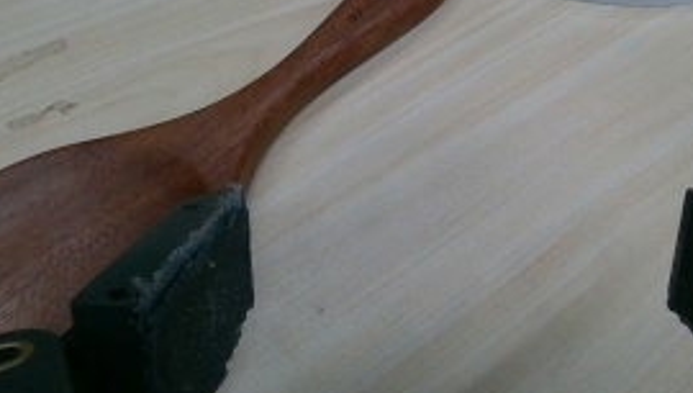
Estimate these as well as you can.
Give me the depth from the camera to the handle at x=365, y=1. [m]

The handle at x=365, y=1 sits about 0.181 m away.

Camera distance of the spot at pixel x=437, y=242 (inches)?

It's 5.9 in away.

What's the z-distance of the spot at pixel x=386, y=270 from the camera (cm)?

About 14.7 cm.

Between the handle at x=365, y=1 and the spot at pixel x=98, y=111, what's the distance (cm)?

About 8.9 cm.

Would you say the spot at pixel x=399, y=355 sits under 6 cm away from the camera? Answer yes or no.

No.

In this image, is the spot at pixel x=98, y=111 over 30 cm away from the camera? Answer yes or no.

No.

